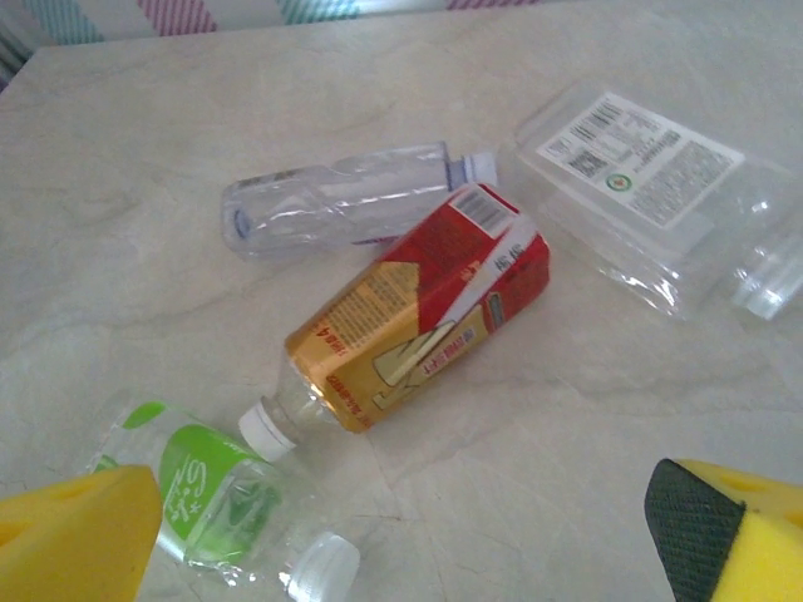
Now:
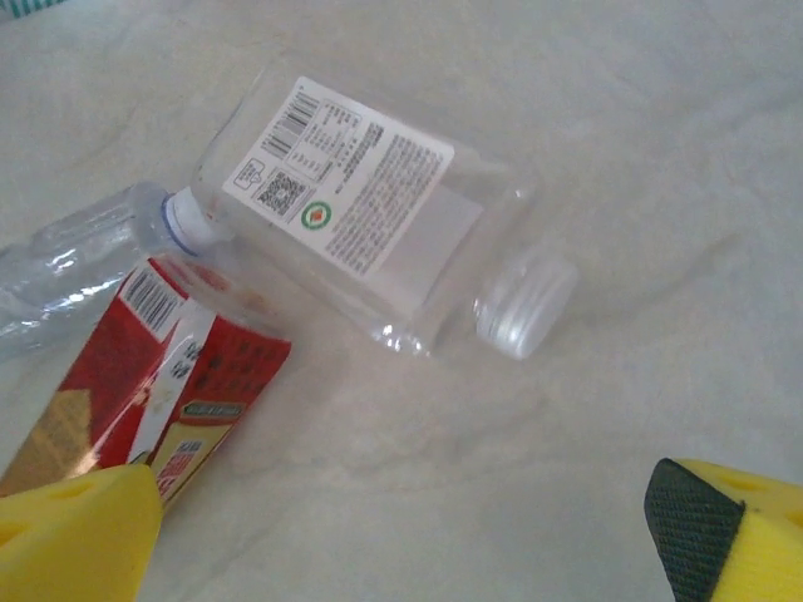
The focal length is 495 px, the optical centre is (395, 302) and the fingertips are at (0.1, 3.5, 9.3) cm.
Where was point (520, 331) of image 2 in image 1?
[780, 295]
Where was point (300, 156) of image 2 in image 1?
[603, 143]
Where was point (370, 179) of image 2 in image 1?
[665, 167]
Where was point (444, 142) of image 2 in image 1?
[736, 151]
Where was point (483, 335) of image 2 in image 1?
[740, 296]
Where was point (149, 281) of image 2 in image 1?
[481, 198]
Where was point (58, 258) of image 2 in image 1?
[361, 179]
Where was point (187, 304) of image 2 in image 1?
[519, 217]
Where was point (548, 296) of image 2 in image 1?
out of view
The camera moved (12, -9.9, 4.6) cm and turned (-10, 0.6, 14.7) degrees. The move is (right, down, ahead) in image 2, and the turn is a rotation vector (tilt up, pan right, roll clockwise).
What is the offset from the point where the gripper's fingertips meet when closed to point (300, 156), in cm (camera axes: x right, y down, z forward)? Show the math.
Same point in image 1: (603, 143)
Lens distortion: small
Corrected for the turn = (603, 143) rotated by (10, -0.6, -14.7) degrees = (552, -10)
Disparity in x = 552 − 300 = 252 px
Pixels from centre = 552 − 395 = 157 px
Depth = (focal length × move right − pixels from centre × move ahead) ÷ disparity = (495 × 12 − 157 × 4.6) ÷ 252 = (5940 − 722.2) ÷ 252 = 5217.8 ÷ 252 = 20.7 cm
Right of the camera = (x − centre x) × depth ÷ focal length = (300 − 395) × 20.7 ÷ 495 = -4.0 cm
Down from the camera = (y − centre y) × depth ÷ focal length = (156 − 302) × 20.7 ÷ 495 = -6.1 cm
From the fingertips = (right, down, depth) − fingertips = (-4.0, -6.1, 20.7) − (0.1, 3.5, 9.3) = (-4.1, -9.6, 11.4) cm
Is that point where the fingertips would close? no
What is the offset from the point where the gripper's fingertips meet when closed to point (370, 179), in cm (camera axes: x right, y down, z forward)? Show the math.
Same point in image 1: (665, 167)
Lens distortion: small
Corrected for the turn = (665, 167) rotated by (10, -0.6, -14.7) degrees = (622, 0)
Disparity in x = 622 − 370 = 252 px
Pixels from centre = 622 − 395 = 227 px
Depth = (focal length × move right − pixels from centre × move ahead) ÷ disparity = (495 × 12 − 227 × 4.6) ÷ 252 = (5940 − 1044.2) ÷ 252 = 4895.8 ÷ 252 = 19.4 cm
Right of the camera = (x − centre x) × depth ÷ focal length = (370 − 395) × 19.4 ÷ 495 = -1.0 cm
Down from the camera = (y − centre y) × depth ÷ focal length = (179 − 302) × 19.4 ÷ 495 = -4.8 cm
From the fingertips = (right, down, depth) − fingertips = (-1.0, -4.8, 19.4) − (0.1, 3.5, 9.3) = (-1.1, -8.3, 10.1) cm
Is that point where the fingertips would close? no
